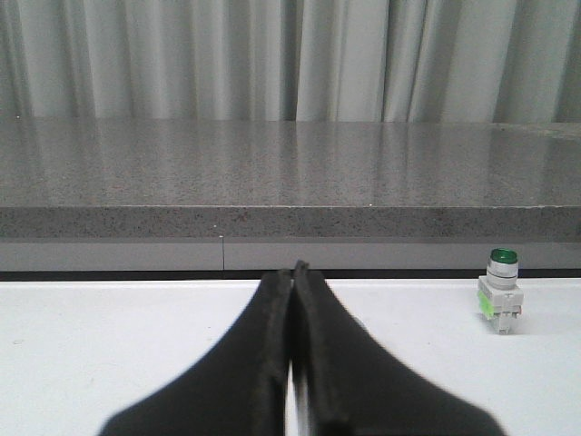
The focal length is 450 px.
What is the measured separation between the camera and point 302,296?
0.097m

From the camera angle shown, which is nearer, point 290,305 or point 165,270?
point 290,305

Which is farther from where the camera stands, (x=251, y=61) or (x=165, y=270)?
(x=251, y=61)

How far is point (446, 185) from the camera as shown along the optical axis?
1.896ft

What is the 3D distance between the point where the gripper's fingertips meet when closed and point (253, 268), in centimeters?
42.1

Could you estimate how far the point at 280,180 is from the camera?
1.954 ft

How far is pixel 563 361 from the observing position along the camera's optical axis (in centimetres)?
40.6

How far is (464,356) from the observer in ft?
1.343

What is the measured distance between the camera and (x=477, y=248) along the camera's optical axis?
1.733 ft

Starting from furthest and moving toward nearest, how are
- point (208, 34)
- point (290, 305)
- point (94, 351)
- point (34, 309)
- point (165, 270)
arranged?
point (208, 34) > point (165, 270) > point (34, 309) > point (94, 351) > point (290, 305)

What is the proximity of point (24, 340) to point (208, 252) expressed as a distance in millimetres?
193

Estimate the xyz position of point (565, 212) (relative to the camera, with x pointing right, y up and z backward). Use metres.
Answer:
(0.308, -0.014, -0.508)

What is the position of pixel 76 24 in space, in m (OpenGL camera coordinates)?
(-0.477, 0.388, -1.006)

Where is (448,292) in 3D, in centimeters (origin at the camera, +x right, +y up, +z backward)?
(18.1, -10.6, -51.5)

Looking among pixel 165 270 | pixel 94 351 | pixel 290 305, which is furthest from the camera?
pixel 165 270

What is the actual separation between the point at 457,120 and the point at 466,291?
73.8 cm

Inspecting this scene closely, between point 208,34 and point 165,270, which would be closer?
point 165,270

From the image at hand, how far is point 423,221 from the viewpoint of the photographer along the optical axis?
20.12 inches

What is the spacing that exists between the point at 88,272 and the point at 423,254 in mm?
391

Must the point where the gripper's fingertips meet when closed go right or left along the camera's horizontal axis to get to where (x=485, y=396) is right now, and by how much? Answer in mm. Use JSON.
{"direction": "right", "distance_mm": 157}

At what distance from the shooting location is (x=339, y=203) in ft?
1.685

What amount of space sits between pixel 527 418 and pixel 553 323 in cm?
15.1

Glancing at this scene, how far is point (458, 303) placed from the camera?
1.616 ft

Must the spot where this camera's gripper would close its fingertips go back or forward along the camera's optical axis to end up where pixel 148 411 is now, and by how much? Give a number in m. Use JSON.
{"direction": "back", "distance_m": 0.060}

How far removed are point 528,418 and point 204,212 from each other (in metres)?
0.351

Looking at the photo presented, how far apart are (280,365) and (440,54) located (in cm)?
113.9

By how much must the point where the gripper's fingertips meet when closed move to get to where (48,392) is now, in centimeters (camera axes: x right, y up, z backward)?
(-18.8, -11.7, -23.5)
